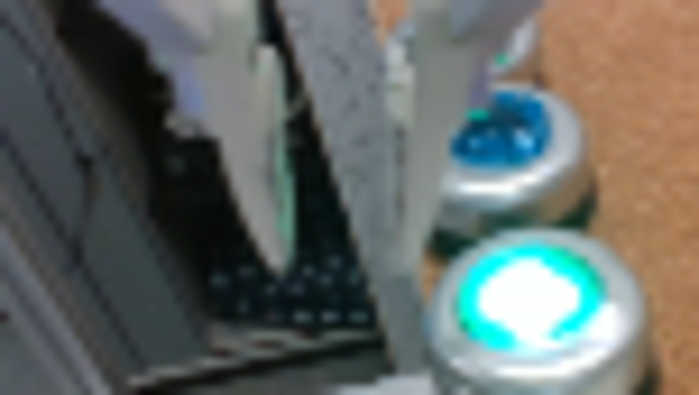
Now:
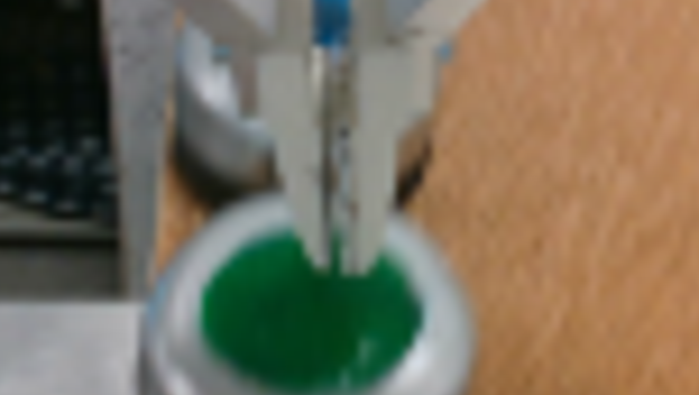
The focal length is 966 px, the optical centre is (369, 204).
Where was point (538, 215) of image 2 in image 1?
[689, 211]
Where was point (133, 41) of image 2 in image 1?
[355, 161]
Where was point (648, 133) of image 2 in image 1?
out of view
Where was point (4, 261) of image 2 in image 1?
[288, 379]
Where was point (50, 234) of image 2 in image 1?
[320, 346]
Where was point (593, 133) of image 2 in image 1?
out of view
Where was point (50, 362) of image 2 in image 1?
out of view
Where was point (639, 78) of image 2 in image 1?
out of view
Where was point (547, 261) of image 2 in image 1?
out of view
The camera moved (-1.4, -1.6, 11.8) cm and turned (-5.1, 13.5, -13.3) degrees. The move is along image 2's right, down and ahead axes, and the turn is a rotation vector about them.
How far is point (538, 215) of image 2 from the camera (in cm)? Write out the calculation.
In image 1: (689, 211)
Lens distortion: small
Corrected for the turn = (689, 211) rotated by (5.1, -13.5, 13.3) degrees = (453, 171)
Shift in x = 453 - 538 = -85 px
Pixels from centre = 453 - 369 = 84 px
Depth = (focal length * move right - pixels from centre * move ahead) / shift = (966 * (-1.4) - 84 * 11.8) / (-85) = (-1352.4 - 991.2) / (-85) = -2343.6 / (-85) = 27.6 cm
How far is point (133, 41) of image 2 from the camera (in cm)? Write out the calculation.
In image 1: (355, 161)
Lens distortion: small
Corrected for the turn = (355, 161) rotated by (5.1, -13.5, 13.3) degrees = (144, 43)
Shift in x = 144 - 133 = 11 px
Pixels from centre = 144 - 369 = -225 px
Depth = (focal length * move right - pixels from centre * move ahead) / shift = (966 * (-1.4) - (-225) * 11.8) / 11 = (-1352.4 - (-2655)) / 11 = 1302.6 / 11 = 118.4 cm
